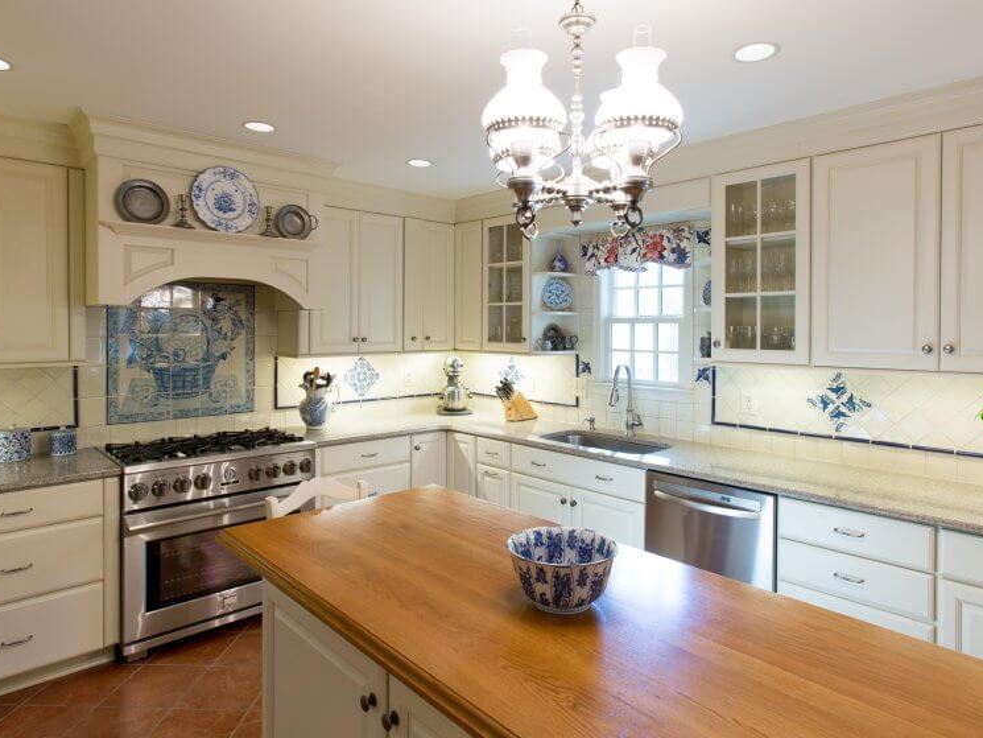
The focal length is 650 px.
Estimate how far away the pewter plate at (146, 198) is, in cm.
302.1
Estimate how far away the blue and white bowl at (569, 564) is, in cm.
138.4
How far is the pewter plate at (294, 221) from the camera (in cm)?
359.4
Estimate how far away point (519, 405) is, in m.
4.35
